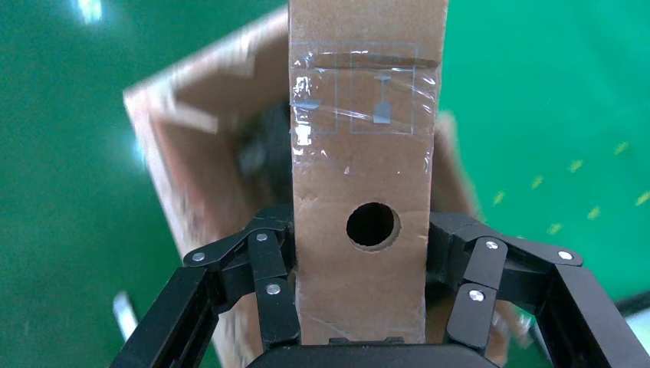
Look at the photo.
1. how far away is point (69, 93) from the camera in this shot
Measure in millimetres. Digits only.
553
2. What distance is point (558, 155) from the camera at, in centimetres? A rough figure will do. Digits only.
47
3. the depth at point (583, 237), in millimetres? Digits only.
481
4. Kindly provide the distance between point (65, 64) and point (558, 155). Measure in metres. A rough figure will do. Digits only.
0.78
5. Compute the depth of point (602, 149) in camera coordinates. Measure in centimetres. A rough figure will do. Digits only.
47
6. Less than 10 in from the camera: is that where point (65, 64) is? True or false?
false
